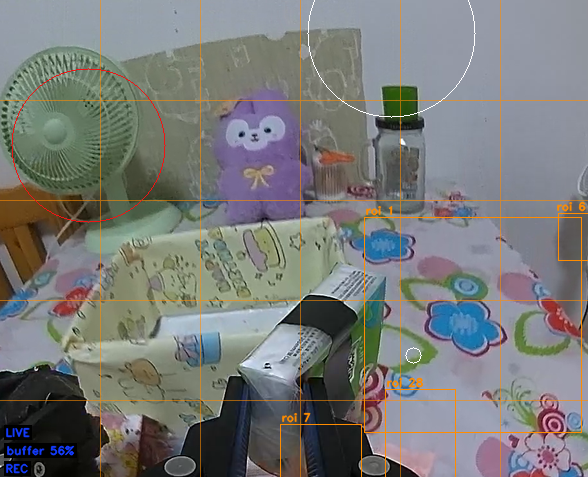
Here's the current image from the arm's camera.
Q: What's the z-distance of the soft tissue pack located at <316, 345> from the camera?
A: It's about 11.3 cm away.
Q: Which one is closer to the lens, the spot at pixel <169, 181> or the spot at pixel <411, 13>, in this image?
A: It looks like the spot at pixel <411, 13> is nearer.
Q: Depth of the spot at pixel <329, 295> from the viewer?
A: Estimated at 13.6 cm.
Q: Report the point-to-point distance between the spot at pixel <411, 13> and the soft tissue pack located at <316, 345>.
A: ~65.3 cm
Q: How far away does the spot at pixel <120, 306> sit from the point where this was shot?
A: It's 30.6 cm away.
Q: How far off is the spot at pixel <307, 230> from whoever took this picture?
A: Looks like 35.3 cm.
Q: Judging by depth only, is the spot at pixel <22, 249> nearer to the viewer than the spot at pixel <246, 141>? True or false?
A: False
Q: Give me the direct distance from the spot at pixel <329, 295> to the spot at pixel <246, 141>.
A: Best guess: 48.3 cm.
